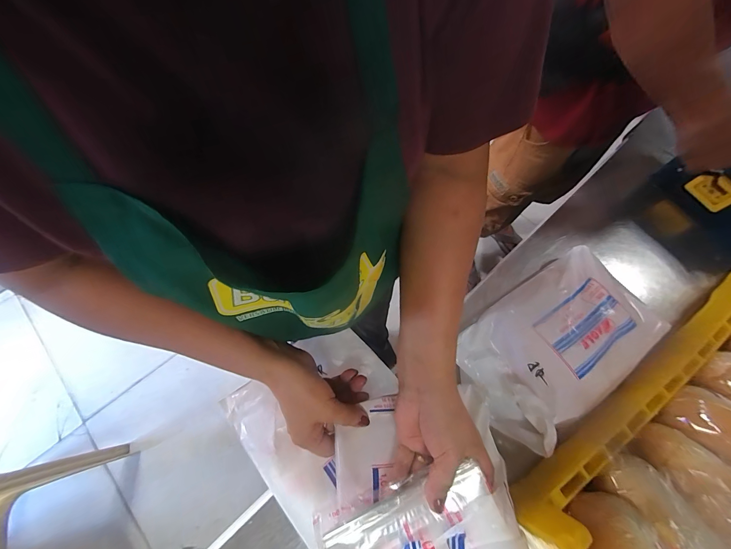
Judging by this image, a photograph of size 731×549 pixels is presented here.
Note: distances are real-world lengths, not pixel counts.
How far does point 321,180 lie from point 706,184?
67.0 centimetres

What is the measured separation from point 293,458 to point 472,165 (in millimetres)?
355

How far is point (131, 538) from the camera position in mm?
837

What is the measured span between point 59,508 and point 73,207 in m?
1.085

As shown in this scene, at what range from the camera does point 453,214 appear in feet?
0.930

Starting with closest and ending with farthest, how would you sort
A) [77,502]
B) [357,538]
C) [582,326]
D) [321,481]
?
[357,538]
[321,481]
[582,326]
[77,502]

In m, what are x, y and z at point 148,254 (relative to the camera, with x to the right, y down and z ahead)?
(-0.137, -0.013, 0.193)

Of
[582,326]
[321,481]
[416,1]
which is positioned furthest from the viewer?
[582,326]

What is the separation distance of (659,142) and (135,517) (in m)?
1.524

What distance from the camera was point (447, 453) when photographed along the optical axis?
0.867ft

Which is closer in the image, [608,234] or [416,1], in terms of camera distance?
[416,1]

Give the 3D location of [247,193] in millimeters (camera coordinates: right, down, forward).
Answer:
(-69, -47, 179)

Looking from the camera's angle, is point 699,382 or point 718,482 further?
point 699,382

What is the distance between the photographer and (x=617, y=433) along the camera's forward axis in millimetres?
324

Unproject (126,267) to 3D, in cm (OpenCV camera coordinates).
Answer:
(-15.7, -0.5, 20.1)

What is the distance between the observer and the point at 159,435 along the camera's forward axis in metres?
0.941

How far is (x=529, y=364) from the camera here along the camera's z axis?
37.8cm

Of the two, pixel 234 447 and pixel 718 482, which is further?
pixel 234 447

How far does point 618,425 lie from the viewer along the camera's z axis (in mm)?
329

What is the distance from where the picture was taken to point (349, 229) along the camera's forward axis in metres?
0.200

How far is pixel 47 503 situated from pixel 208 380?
0.434 m

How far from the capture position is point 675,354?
15.01 inches

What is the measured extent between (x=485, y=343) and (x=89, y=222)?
0.408m
